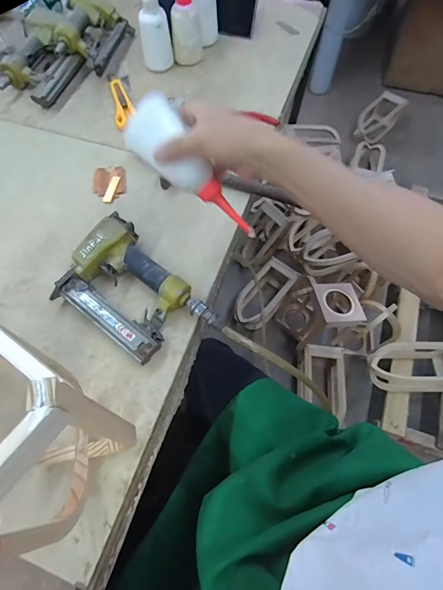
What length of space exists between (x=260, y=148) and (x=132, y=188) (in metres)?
0.313

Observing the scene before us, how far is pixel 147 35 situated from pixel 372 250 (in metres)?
0.655

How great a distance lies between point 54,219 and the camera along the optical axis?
0.525 m

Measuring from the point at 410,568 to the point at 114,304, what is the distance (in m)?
0.413

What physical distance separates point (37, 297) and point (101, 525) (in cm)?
31.4

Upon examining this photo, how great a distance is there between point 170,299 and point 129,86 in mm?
534

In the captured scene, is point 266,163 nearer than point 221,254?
Yes

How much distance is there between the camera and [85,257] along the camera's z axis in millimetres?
449

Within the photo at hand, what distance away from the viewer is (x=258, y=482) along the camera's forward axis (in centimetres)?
42.0

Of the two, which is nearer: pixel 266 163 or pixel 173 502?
pixel 266 163

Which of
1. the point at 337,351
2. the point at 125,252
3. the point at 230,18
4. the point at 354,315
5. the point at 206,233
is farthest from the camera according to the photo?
the point at 337,351

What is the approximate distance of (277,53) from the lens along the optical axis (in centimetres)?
73.1

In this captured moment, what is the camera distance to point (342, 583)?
0.796 feet

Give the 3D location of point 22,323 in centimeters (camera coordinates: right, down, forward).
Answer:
(-28.5, 4.2, 44.6)

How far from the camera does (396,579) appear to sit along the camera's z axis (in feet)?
0.674

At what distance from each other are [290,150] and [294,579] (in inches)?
15.12

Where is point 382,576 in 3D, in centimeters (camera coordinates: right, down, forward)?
(10.8, 19.0, 21.5)

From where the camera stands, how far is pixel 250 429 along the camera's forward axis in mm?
498

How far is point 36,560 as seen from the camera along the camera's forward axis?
317 millimetres

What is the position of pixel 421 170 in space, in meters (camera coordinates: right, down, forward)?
(0.975, -0.605, 1.670)

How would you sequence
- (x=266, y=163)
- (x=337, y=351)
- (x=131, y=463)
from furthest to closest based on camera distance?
(x=337, y=351) > (x=131, y=463) > (x=266, y=163)

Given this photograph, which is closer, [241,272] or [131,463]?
[131,463]

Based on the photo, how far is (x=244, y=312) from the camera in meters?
1.174
